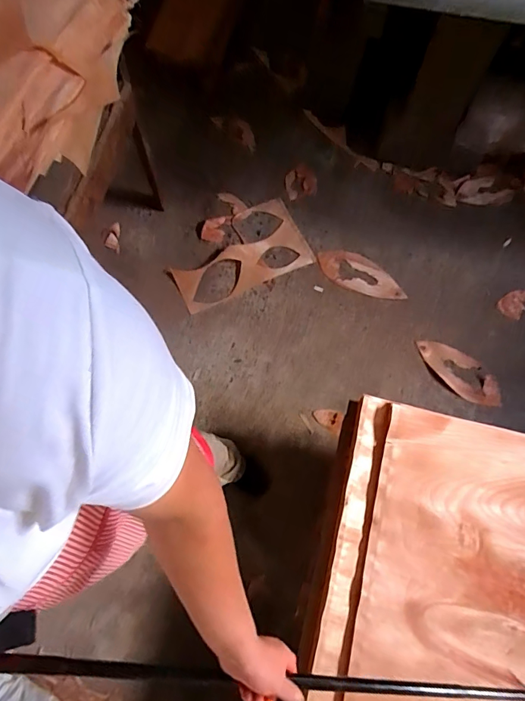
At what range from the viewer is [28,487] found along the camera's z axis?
19.9 cm

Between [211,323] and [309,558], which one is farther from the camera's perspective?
[211,323]

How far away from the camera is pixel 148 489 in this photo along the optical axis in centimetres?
28.1

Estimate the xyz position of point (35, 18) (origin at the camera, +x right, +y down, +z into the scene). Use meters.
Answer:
(-0.482, -0.703, 0.903)

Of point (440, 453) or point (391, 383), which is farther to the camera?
point (391, 383)

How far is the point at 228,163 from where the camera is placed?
1820mm

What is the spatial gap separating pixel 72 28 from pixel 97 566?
1.03 meters

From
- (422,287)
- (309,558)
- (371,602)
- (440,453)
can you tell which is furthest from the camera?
(422,287)

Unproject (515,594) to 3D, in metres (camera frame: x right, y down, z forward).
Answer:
(0.572, 0.552, 0.964)

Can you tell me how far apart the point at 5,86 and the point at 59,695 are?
1.43 metres

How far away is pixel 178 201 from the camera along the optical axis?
1.78 metres

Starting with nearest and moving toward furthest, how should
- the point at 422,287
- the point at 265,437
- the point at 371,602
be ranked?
1. the point at 371,602
2. the point at 265,437
3. the point at 422,287

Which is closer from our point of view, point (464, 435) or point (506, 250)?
point (464, 435)

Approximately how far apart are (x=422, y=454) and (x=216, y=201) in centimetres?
120.9

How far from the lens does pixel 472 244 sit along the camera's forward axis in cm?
157.4

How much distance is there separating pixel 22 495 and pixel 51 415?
0.166 ft

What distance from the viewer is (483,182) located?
166.6 centimetres

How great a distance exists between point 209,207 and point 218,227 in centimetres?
14.4

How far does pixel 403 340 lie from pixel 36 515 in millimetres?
1414

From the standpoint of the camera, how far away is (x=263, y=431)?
54.65 inches

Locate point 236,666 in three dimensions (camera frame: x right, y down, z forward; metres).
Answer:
(-0.028, 0.341, 0.460)

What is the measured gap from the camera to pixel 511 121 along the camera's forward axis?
1501mm

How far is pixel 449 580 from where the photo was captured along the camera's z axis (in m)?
0.97
